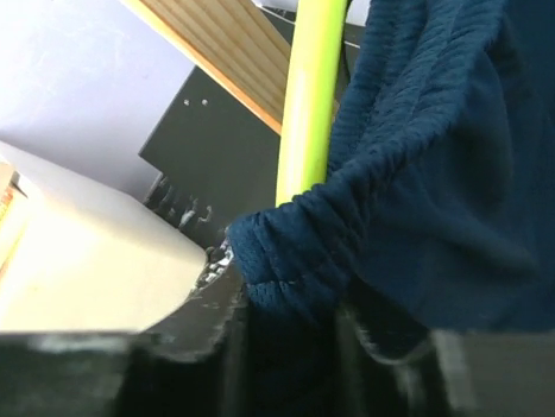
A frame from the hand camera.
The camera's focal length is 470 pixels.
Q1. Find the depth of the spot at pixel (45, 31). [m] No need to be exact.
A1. About 0.69 m.

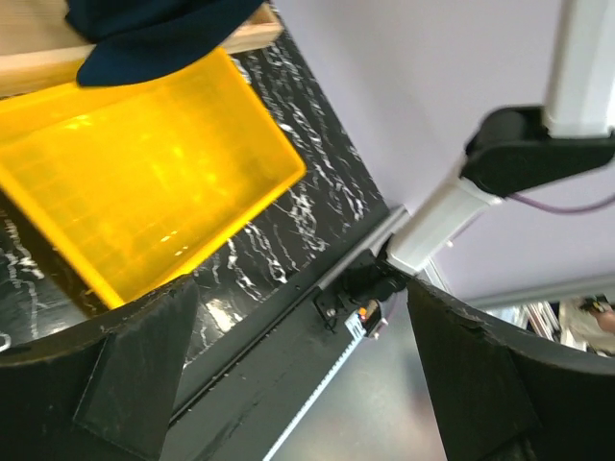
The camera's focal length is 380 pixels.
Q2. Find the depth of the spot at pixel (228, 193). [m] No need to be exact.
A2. About 0.58 m.

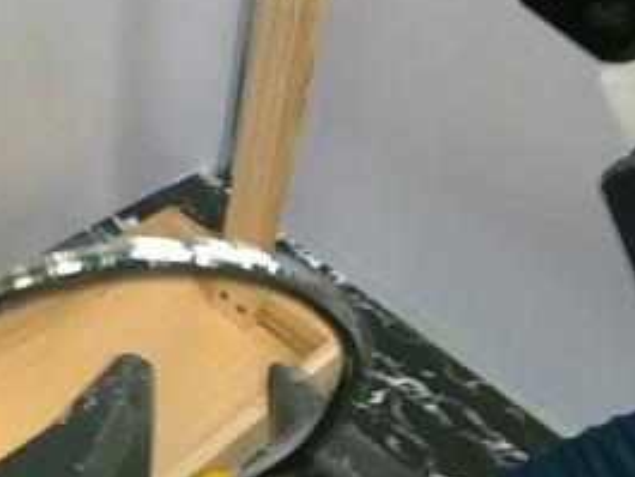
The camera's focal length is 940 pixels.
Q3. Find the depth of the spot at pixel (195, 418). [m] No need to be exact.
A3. About 0.80 m.

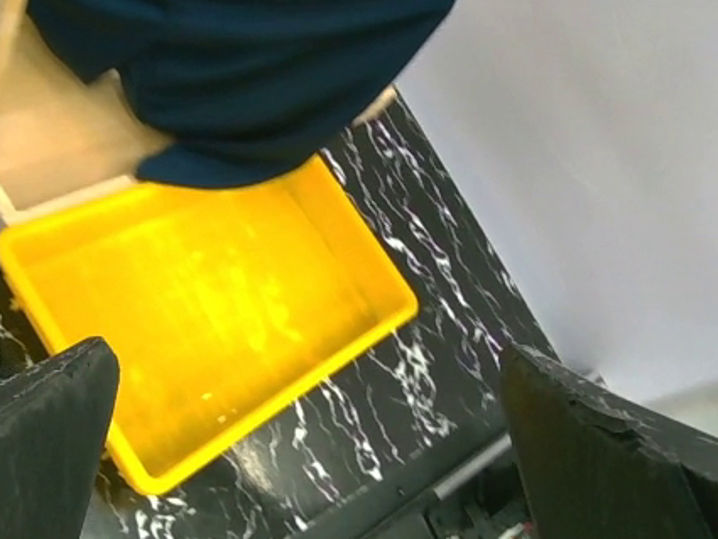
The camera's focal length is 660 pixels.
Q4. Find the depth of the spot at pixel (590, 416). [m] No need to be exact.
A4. About 0.10 m.

